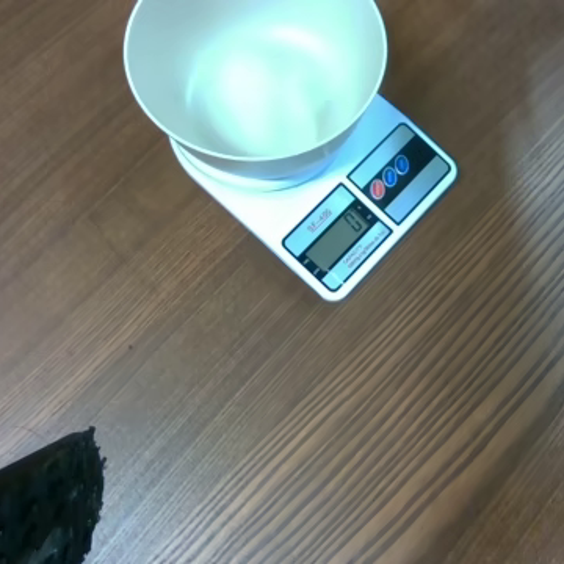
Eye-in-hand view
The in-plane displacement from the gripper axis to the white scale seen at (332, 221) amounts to 1.2 cm to the left and 5.4 cm down.
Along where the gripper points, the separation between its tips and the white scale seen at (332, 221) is 29.3 cm.
